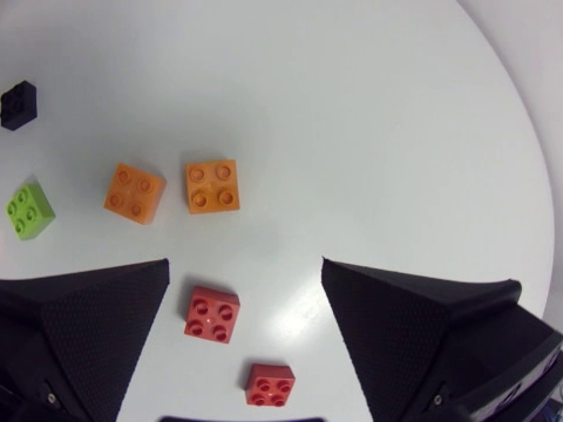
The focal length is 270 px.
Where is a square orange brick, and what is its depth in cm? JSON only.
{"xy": [210, 176], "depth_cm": 16.2}
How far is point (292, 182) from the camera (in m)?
0.187
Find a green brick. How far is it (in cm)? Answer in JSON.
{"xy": [31, 215], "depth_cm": 14.6}
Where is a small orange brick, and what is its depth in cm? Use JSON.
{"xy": [135, 191], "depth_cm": 15.6}
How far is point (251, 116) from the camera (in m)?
0.185
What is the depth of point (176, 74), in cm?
17.9
